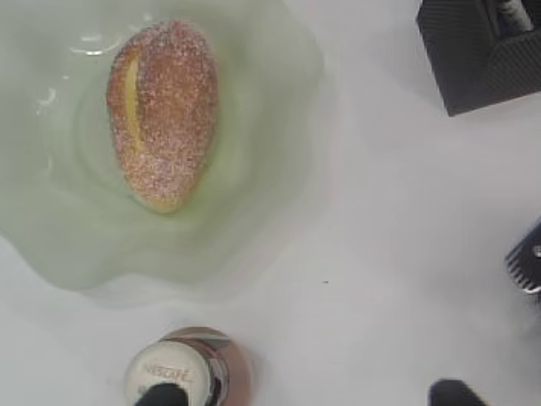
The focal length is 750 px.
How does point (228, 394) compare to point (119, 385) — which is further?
point (119, 385)

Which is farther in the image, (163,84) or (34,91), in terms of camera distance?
(34,91)

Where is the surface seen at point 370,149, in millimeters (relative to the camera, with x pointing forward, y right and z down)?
(477, 64, -34)

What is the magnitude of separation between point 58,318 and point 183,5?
0.21 metres

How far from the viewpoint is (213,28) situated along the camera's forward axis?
0.48 metres

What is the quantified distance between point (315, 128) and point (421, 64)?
0.08 m

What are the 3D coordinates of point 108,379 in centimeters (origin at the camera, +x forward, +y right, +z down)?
(44.5, -9.6, 10.5)

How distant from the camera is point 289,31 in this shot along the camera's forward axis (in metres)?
0.44

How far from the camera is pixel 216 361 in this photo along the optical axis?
317 millimetres

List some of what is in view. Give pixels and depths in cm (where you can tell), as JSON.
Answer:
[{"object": "bread", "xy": [166, 111], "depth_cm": 41.5}, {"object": "pen holder", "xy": [520, 5]}, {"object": "coffee", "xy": [172, 374]}]

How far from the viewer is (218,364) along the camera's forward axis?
0.32 meters

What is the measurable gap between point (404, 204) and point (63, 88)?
22.8 centimetres

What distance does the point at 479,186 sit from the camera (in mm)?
469

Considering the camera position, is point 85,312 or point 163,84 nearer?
point 163,84

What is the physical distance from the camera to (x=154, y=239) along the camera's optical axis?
450 mm

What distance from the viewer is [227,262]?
43.3 centimetres

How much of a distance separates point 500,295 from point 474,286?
0.65 inches

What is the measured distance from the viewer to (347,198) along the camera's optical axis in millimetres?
469
